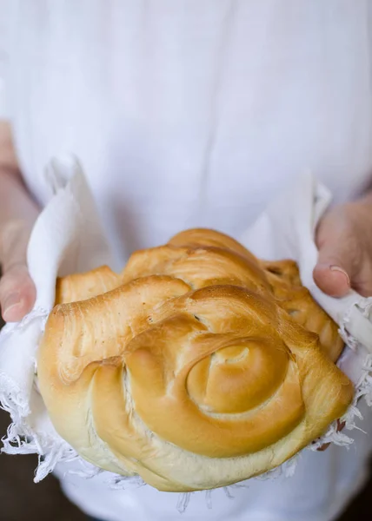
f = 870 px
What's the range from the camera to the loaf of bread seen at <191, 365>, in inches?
Around 25.7 in.
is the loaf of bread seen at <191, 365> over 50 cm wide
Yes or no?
no
